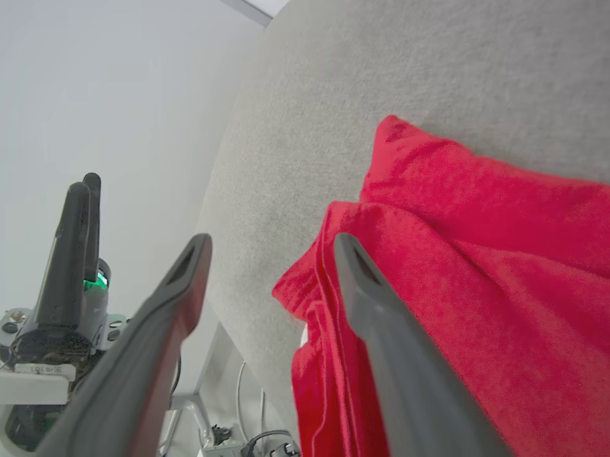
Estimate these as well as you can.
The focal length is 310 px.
> From the camera's point of view, which is nearer: the point at (x=398, y=180) or the point at (x=542, y=115)?
point at (x=542, y=115)
> What's the distance to the point at (x=581, y=148) from the camera position, in centimetres?
12.6
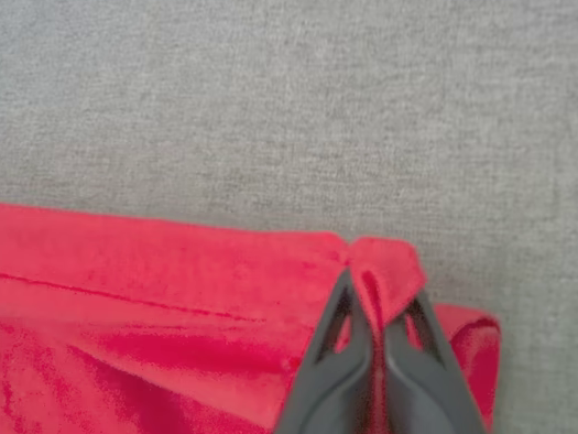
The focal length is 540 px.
> From the camera's point of view, which is nearer: the point at (x=335, y=359) or the point at (x=533, y=282)?
point at (x=335, y=359)
> What's the distance to the point at (x=447, y=56) from the camera position, in centimetres?
17.1
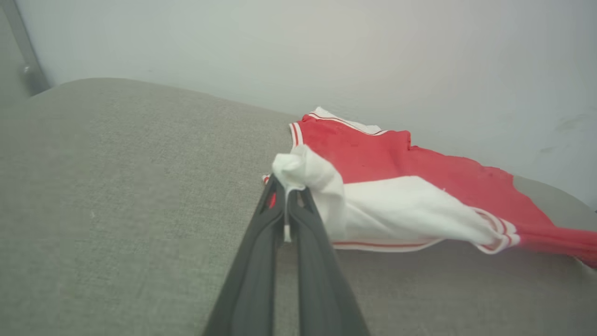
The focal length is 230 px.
> From the camera's point of view, which is nearer: the point at (x=540, y=290) or the point at (x=151, y=25)?
point at (x=540, y=290)
> What's the distance to the point at (x=47, y=75) from the camera position, in centimetres?
55.5
